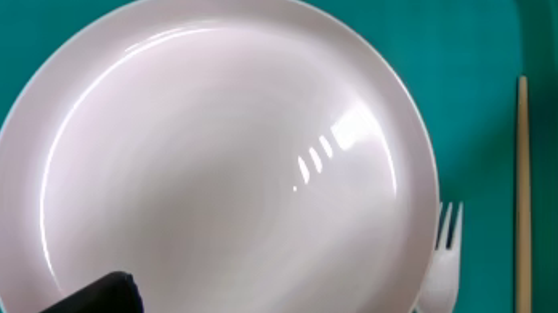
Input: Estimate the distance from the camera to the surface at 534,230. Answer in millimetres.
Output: roughly 241 mm
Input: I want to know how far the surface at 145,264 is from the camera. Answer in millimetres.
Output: roughly 241 mm
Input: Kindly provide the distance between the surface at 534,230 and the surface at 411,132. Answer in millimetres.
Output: roughly 81 mm
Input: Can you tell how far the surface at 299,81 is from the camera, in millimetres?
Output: roughly 240 mm
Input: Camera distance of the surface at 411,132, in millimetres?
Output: roughly 228 mm
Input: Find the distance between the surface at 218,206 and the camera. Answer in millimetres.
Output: roughly 242 mm
